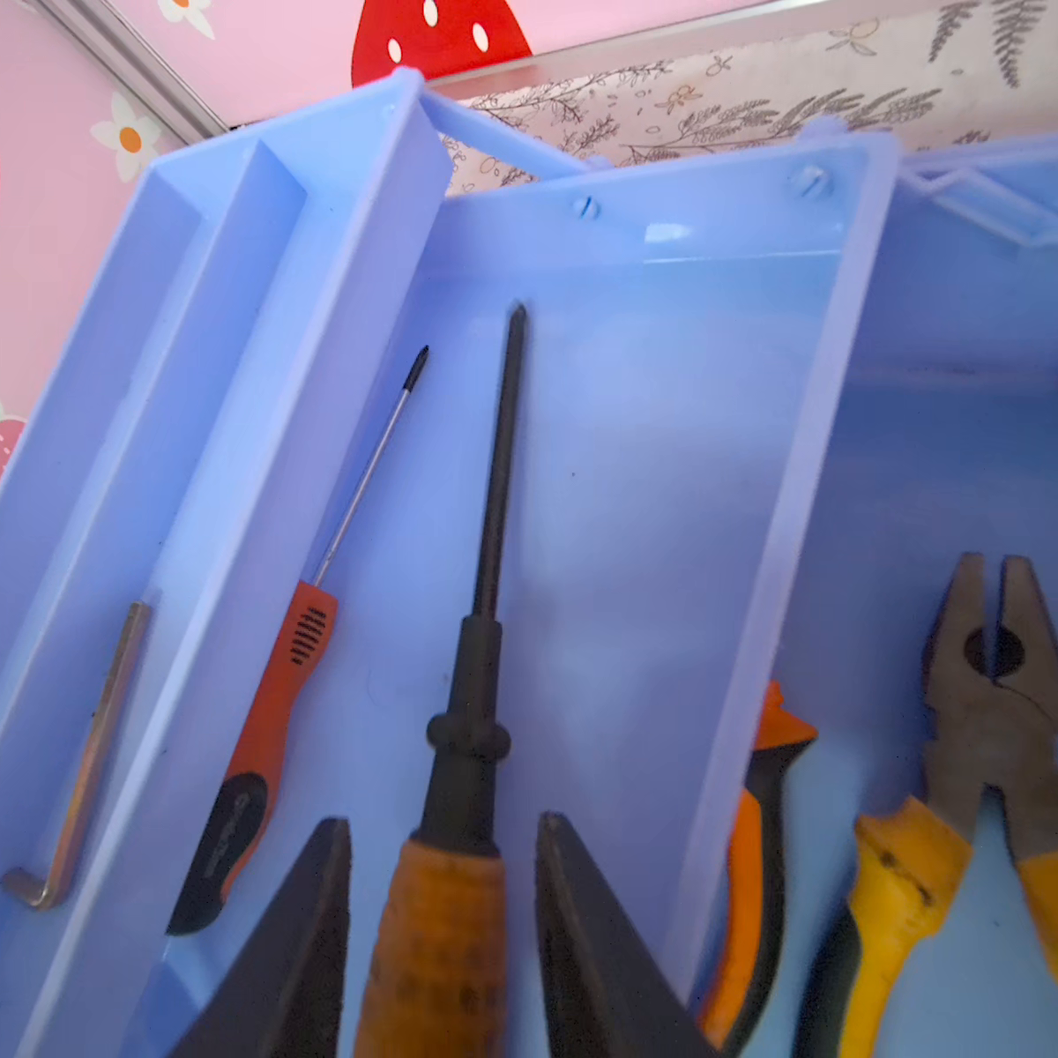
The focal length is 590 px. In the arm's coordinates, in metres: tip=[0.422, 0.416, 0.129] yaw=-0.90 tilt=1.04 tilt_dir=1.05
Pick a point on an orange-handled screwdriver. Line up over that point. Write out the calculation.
Orange-handled screwdriver: pixel (435, 943)
Spot straight below the gripper: (477, 851)
Offset right in the picture ~ -0.005 m
Offset up in the picture ~ -0.013 m
Picture right, in the arm's axes = (cos(yaw), sin(yaw)) = (cos(-0.90), sin(-0.90)) = (0.622, -0.783)
Picture up, in the arm's axes = (-sin(yaw), cos(yaw)) = (0.783, 0.622)
Move = offset right * picture right + offset up * picture up = -0.005 * (0.622, -0.783) + (-0.013) * (0.783, 0.622) = (-0.013, -0.004) m
Target = tip + move = (0.422, 0.416) + (-0.013, -0.004) = (0.409, 0.412) m
Length of the move = sqrt((-0.013)**2 + (-0.004)**2) = 0.014 m
Lined up before the move (within 0.02 m)? 0.014 < 0.02, so yes
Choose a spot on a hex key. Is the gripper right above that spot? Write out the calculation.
Hex key: pixel (92, 760)
Spot straight below the gripper: (477, 851)
Offset right in the picture ~ -0.093 m
Offset up in the picture ~ 0.018 m
Picture right, in the arm's axes = (cos(yaw), sin(yaw)) = (cos(-0.90), sin(-0.90)) = (0.622, -0.783)
Picture up, in the arm's axes = (-sin(yaw), cos(yaw)) = (0.783, 0.622)
Move = offset right * picture right + offset up * picture up = -0.093 * (0.622, -0.783) + 0.018 * (0.783, 0.622) = (-0.044, 0.084) m
Target = tip + move = (0.422, 0.416) + (-0.044, 0.084) = (0.378, 0.500) m
Length of the move = sqrt((-0.044)**2 + 0.084**2) = 0.095 m
Lined up (within 0.02 m)? 0.095 >= 0.02, so no
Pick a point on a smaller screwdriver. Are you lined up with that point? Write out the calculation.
Smaller screwdriver: pixel (285, 696)
Spot straight below the gripper: (477, 851)
Offset right in the picture ~ -0.059 m
Offset up in the picture ~ 0.033 m
Picture right, in the arm's axes = (cos(yaw), sin(yaw)) = (cos(-0.90), sin(-0.90)) = (0.622, -0.783)
Picture up, in the arm's axes = (-sin(yaw), cos(yaw)) = (0.783, 0.622)
Move = offset right * picture right + offset up * picture up = -0.059 * (0.622, -0.783) + 0.033 * (0.783, 0.622) = (-0.011, 0.067) m
Target = tip + move = (0.422, 0.416) + (-0.011, 0.067) = (0.411, 0.483) m
Length of the move = sqrt((-0.011)**2 + 0.067**2) = 0.068 m
Lined up (within 0.02 m)? 0.068 >= 0.02, so no
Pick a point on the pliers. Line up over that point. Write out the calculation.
Pliers: pixel (998, 696)
Spot straight below the gripper: (477, 851)
Offset right in the picture ~ 0.092 m
Offset up in the picture ~ 0.027 m
Picture right, in the arm's axes = (cos(yaw), sin(yaw)) = (cos(-0.90), sin(-0.90)) = (0.622, -0.783)
Picture up, in the arm's axes = (-sin(yaw), cos(yaw)) = (0.783, 0.622)
Move = offset right * picture right + offset up * picture up = 0.092 * (0.622, -0.783) + 0.027 * (0.783, 0.622) = (0.078, -0.055) m
Target = tip + move = (0.422, 0.416) + (0.078, -0.055) = (0.500, 0.361) m
Length of the move = sqrt(0.078**2 + (-0.055)**2) = 0.095 m
Lined up before the move (within 0.02 m)? 0.095 >= 0.02, so no
